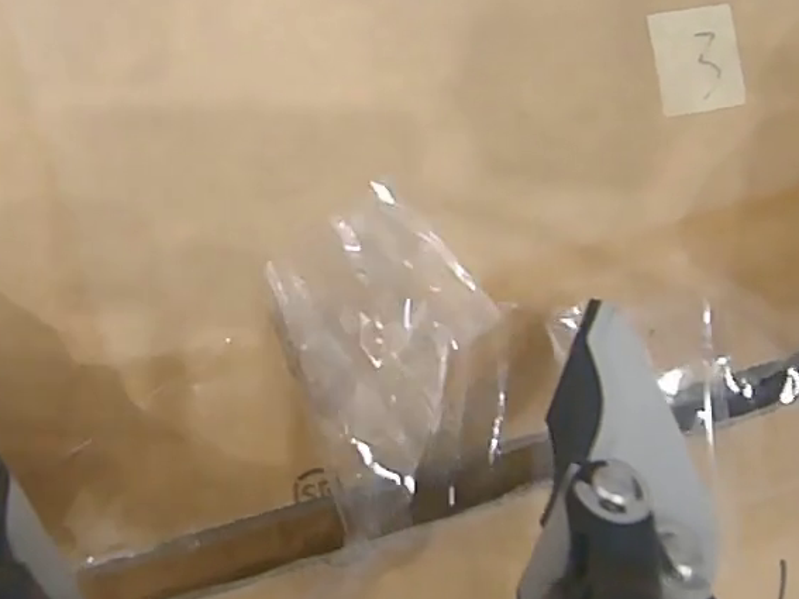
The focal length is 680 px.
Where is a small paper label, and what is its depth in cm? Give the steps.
Position in the image: (696, 59)
Opposite edges: (687, 7), (705, 113)
Apparent size = √((705 - 687)² + (113 - 7)²) = 108 px
True size ≈ 2.1 cm
Depth = focal length · true size / apparent size = 680 · 2.1 / 108 = 13.2 cm
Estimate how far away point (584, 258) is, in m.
0.129
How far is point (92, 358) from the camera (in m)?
0.119
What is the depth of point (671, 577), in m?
0.078
